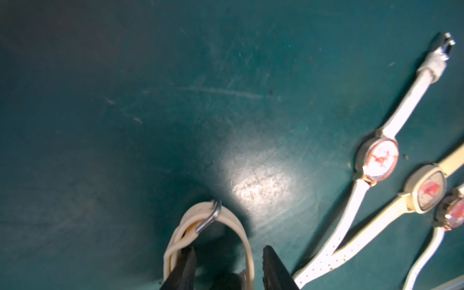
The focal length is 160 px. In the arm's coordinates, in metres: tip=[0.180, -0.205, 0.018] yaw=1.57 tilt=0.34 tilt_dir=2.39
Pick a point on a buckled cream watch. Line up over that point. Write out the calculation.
Buckled cream watch: pixel (239, 227)
Going straight down, the gripper lands at: (225, 239)
Error right in the picture ≈ 0.006 m
Error up in the picture ≈ 0.012 m
Picture right, in the arm's axes = (cos(yaw), sin(yaw)) = (cos(1.57), sin(1.57)) = (0.001, 1.000)
Picture up, in the arm's axes = (-sin(yaw), cos(yaw)) = (-1.000, 0.001)
Move = error right × picture right + error up × picture up = 0.006 × (0.001, 1.000) + 0.012 × (-1.000, 0.001) = (-0.012, 0.006) m
Goal = tip + move = (0.180, -0.205) + (-0.012, 0.006) = (0.168, -0.199) m
Distance to move = √((-0.012)² + 0.006²) = 0.013 m
Lined up already (within 0.02 m)? 0.013 < 0.02, so yes
